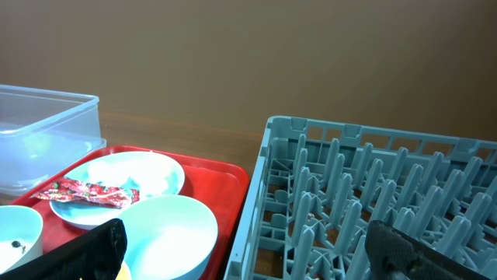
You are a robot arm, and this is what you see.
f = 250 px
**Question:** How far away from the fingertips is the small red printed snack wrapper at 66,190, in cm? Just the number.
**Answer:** 36.5

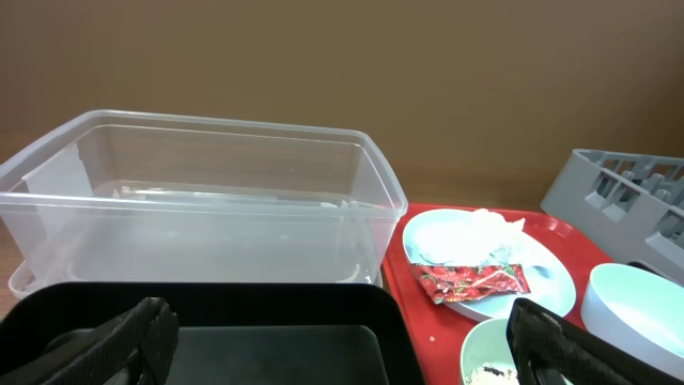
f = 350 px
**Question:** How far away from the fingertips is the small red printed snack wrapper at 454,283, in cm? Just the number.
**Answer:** 27.1

